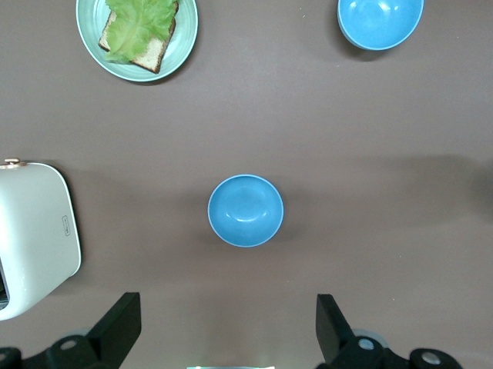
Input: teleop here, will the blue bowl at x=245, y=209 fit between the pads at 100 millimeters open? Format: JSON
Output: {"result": false}
